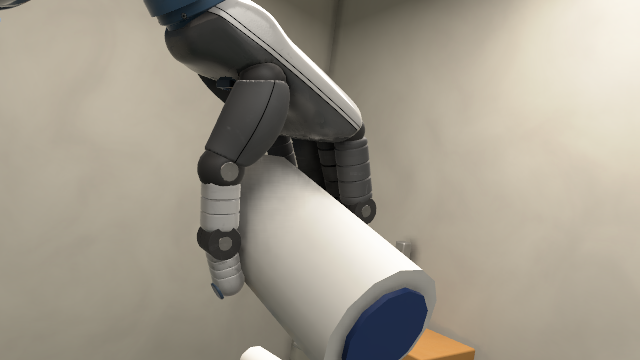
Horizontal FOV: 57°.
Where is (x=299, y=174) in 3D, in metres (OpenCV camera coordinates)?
(-0.015, -0.004, 0.443)

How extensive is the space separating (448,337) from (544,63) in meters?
1.08

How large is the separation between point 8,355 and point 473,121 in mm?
1933

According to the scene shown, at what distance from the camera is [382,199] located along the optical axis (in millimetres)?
2608

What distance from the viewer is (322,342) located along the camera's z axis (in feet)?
1.12

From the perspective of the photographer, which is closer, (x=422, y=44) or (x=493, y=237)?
(x=493, y=237)

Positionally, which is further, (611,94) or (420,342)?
(420,342)

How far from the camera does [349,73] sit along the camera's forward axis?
282.5 centimetres

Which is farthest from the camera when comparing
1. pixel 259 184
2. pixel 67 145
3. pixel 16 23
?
pixel 67 145

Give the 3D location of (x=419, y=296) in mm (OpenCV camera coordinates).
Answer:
(60, 71, 361)

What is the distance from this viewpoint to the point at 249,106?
0.38m

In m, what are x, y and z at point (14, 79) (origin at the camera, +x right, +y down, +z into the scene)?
(-1.061, -0.349, 2.062)

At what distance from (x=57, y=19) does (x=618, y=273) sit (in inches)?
81.38

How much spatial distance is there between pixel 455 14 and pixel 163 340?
183.0 centimetres

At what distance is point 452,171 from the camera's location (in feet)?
7.64

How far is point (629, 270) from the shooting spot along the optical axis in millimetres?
1802

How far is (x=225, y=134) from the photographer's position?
0.39 m

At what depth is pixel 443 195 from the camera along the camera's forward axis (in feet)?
7.73

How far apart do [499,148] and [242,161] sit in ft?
6.31

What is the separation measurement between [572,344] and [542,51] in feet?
3.25

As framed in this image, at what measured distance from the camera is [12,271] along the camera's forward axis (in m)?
2.14

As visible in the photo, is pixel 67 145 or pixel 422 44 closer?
pixel 67 145

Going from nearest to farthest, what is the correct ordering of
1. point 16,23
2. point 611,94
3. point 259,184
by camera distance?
point 259,184 < point 611,94 < point 16,23
